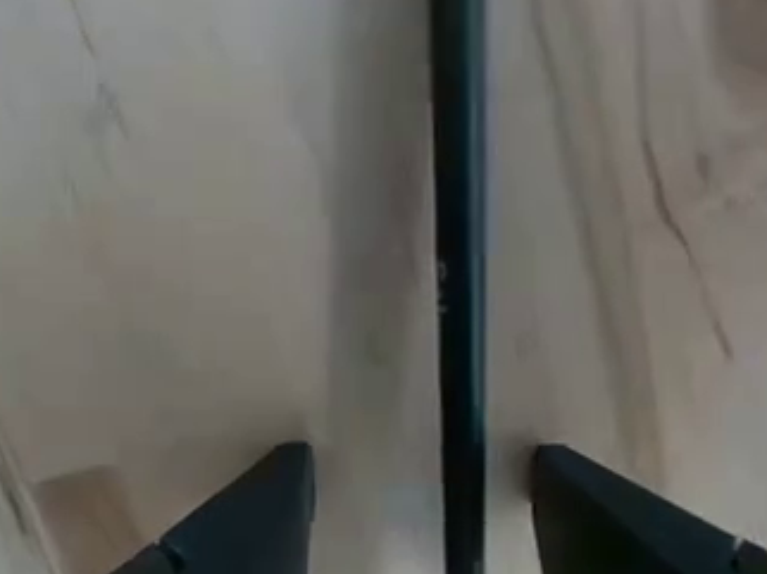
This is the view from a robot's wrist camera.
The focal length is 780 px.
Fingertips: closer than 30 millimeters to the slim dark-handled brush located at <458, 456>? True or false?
true
